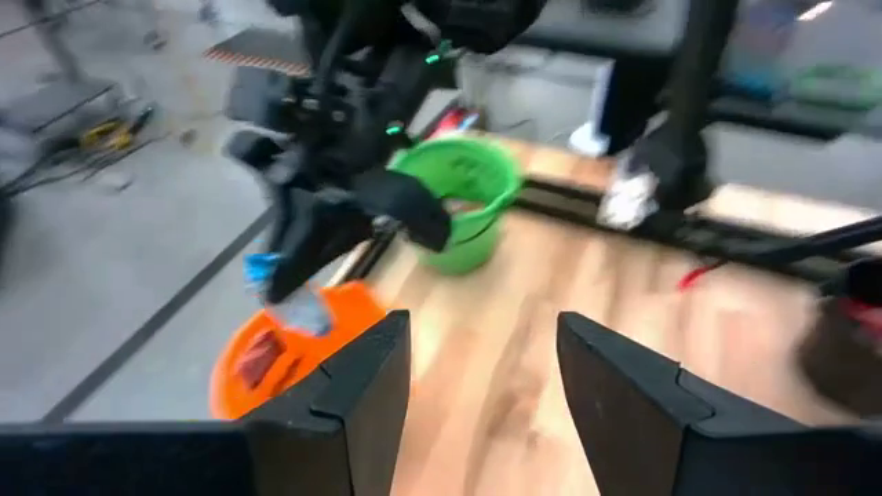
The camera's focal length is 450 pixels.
How should I move, left or right, to get my gripper in line with the orange basket near 356,312? Relative to the end effector, the orange basket near 356,312 falls on the left.
